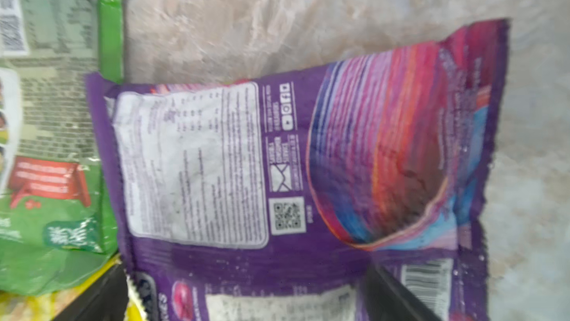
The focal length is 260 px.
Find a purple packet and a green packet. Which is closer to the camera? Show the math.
Purple packet: at (276, 181), depth ≈ 9.2 cm
Green packet: at (20, 22), depth ≈ 12.2 cm
Comparison: 9.2 < 12.2
Answer: purple packet
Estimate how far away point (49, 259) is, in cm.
12.9
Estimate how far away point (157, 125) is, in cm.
10.2
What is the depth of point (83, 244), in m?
0.123
